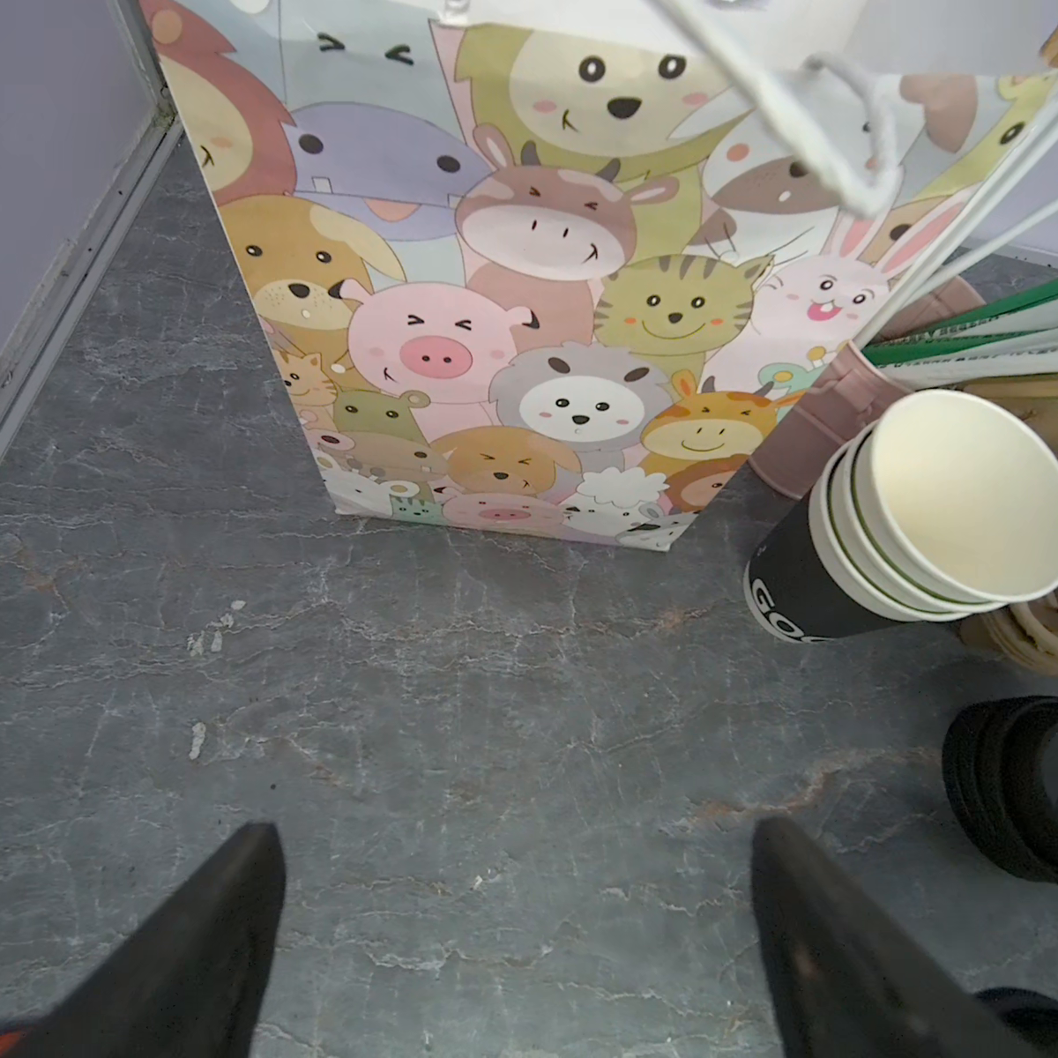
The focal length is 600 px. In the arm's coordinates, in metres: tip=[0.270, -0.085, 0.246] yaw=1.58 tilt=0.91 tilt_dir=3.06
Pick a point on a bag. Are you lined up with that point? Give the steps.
Bag: at (562, 277)
Spot straight below the gripper: (446, 833)
Error right in the image ≈ 0.024 m
Error up in the image ≈ 0.155 m
Image right, in the arm's axes = (cos(yaw), sin(yaw)) = (cos(1.58), sin(1.58)) = (-0.009, 1.000)
Image up, in the arm's axes = (-sin(yaw), cos(yaw)) = (-1.000, -0.009)
Move = error right × image right + error up × image up = 0.024 × (-0.009, 1.000) + 0.155 × (-1.000, -0.009) = (-0.155, 0.023) m
New position = tip + move = (0.270, -0.085) + (-0.155, 0.023) = (0.115, -0.062) m
Distance to move = √((-0.155)² + 0.023²) = 0.157 m
Lined up (within 0.02 m)? 0.157 ≥ 0.02, so no
